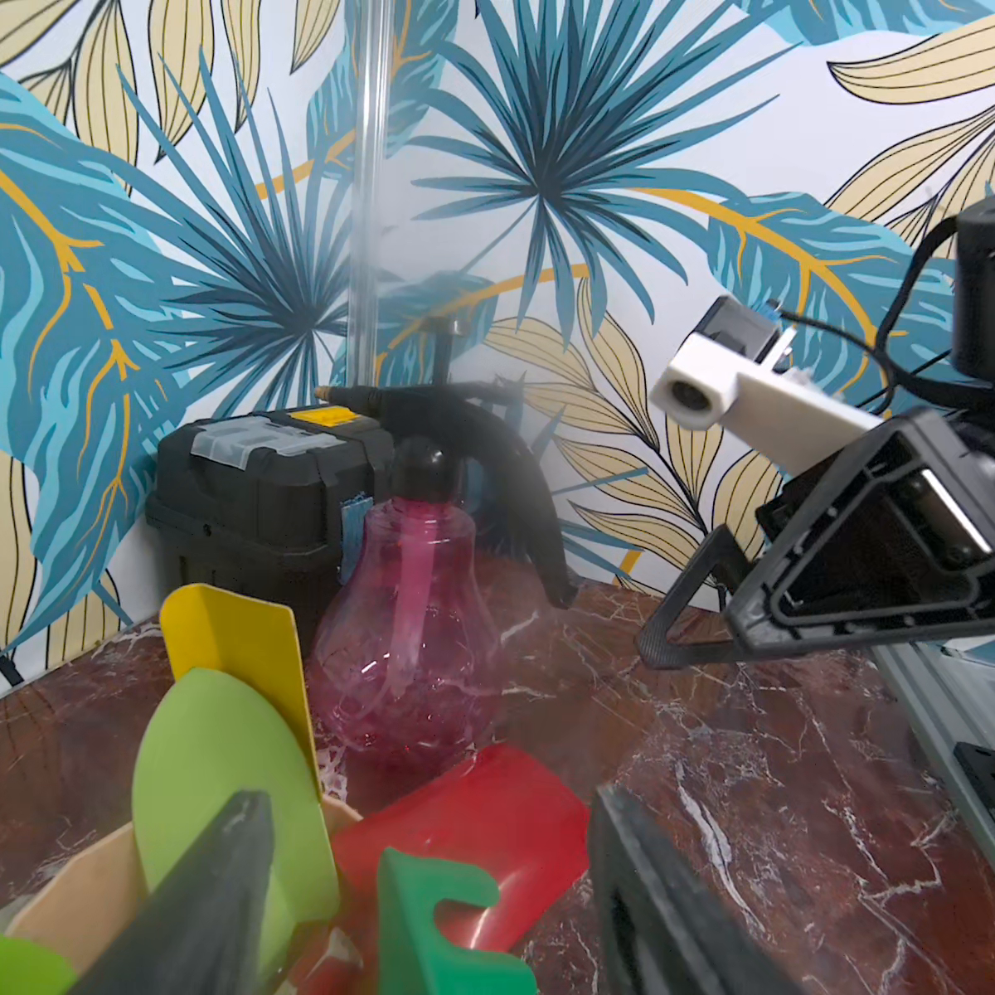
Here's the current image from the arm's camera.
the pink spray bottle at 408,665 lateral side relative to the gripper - Left.
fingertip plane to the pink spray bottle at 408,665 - 247 millimeters.
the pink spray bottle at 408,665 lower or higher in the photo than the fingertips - Higher.
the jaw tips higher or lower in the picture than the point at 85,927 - Higher.
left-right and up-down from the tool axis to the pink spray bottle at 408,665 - Left by 13 millimeters / down by 199 millimeters.
